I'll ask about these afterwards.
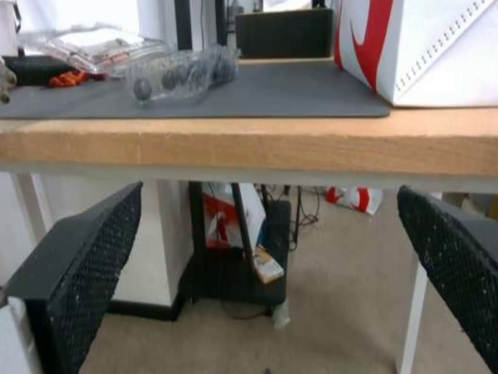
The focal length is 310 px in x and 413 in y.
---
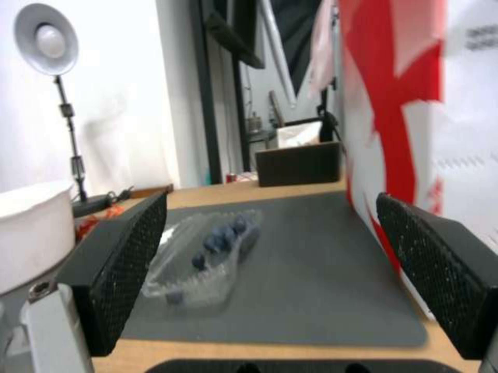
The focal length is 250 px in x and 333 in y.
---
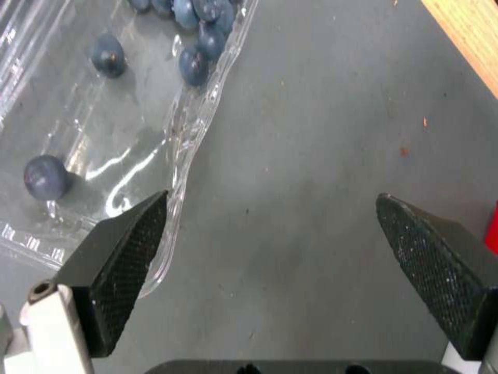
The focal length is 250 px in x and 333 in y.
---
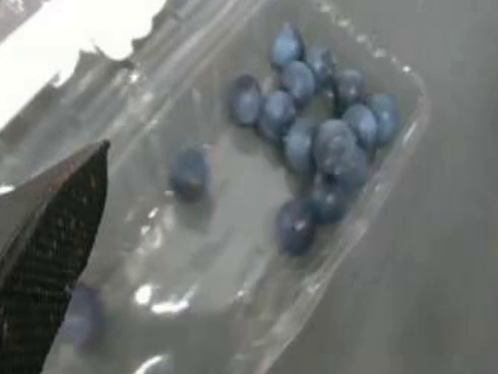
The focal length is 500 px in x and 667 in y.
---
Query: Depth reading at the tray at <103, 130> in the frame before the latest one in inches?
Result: 6.3 inches
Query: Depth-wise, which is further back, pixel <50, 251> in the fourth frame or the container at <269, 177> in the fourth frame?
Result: the container at <269, 177> in the fourth frame
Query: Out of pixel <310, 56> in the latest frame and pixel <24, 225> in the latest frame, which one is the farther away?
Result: pixel <310, 56> in the latest frame
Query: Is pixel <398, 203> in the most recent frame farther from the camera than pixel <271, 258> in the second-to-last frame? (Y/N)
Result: Y
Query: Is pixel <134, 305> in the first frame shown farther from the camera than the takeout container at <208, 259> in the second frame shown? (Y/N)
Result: Y
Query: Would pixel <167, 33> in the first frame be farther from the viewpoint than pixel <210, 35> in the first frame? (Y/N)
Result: N
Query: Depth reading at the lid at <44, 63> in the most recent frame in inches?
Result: 9.1 inches
